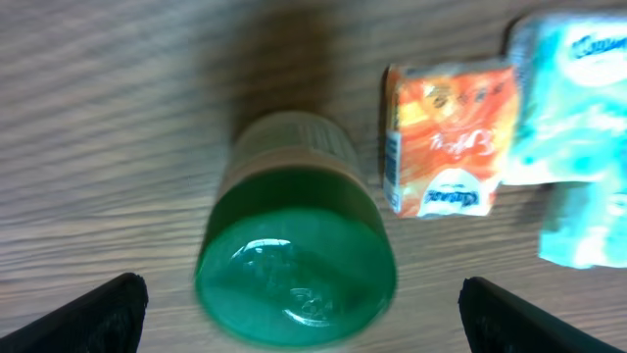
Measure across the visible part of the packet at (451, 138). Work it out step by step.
Real size ≈ 5.5 cm
Edges: (386, 136), (510, 140)
Apparent size = √((510 - 386)² + (140 - 136)²) = 124 px
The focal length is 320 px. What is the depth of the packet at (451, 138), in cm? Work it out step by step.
Depth = focal length × real size / apparent size = 320 × 5.5 / 124 = 14.2 cm
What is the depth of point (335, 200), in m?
0.096
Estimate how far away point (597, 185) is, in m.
0.156
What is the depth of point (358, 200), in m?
0.103
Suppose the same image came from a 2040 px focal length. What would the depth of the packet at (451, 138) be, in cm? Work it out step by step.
Depth = focal length × real size / apparent size = 2040 × 5.5 / 124 = 90.5 cm
